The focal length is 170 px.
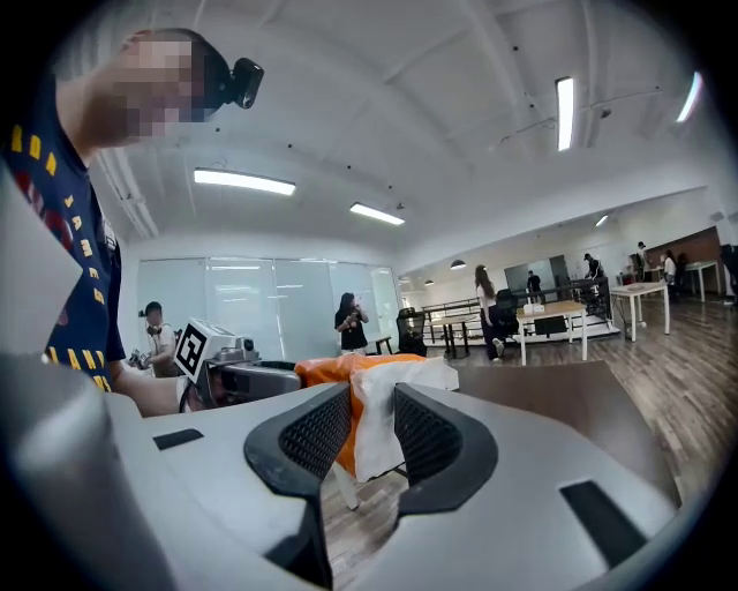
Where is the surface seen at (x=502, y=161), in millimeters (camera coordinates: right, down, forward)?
(2568, -2694, 2378)

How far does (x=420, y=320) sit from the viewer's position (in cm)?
262.5

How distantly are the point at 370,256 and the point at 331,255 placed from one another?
44.21 inches

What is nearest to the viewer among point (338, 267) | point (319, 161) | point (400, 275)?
point (319, 161)

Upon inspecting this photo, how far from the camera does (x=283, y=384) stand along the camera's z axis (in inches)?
5.66

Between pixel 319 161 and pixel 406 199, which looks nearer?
pixel 319 161

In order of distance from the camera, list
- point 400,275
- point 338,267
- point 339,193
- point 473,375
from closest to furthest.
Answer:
point 473,375 < point 339,193 < point 338,267 < point 400,275

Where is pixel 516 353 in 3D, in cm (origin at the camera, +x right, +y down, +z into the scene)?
(251.5, 96.0, 242.5)

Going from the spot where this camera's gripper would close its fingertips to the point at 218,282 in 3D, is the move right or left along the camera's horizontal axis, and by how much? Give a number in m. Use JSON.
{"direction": "left", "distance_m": 2.347}

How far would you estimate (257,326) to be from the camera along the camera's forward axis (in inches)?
97.02

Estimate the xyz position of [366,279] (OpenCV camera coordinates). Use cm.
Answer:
(-11.7, -43.8, 408.5)

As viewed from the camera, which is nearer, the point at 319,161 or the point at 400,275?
the point at 319,161

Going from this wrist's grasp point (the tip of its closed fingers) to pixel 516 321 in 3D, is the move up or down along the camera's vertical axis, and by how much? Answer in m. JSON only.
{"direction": "down", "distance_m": 0.359}

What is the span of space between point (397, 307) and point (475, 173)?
12.072 feet

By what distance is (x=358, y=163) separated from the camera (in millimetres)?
2527

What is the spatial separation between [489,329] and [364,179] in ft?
11.538

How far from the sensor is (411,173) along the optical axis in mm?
2908

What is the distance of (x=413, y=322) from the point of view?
269.1cm

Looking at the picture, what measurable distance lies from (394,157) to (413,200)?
1.355 metres

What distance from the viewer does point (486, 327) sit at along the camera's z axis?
2645mm

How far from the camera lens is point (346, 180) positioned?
2.832 metres

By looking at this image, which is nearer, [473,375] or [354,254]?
[473,375]

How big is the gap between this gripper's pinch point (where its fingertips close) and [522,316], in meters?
2.907

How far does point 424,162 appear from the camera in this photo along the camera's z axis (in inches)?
103.22

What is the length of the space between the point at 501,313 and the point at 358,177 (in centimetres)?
358.3

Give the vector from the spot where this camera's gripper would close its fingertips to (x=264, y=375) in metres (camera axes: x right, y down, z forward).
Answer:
(-0.095, 0.021, 0.038)

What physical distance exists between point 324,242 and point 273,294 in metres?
1.530
